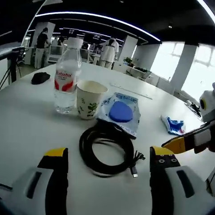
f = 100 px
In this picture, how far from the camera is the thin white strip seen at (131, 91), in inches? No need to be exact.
About 22 in

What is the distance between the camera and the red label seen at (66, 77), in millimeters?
About 166 mm

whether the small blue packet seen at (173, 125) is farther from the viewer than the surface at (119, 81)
No

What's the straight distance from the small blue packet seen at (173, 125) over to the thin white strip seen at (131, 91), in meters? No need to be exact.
About 0.32 m

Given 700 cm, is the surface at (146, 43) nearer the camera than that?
Yes

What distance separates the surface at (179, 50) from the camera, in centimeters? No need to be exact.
About 229 cm

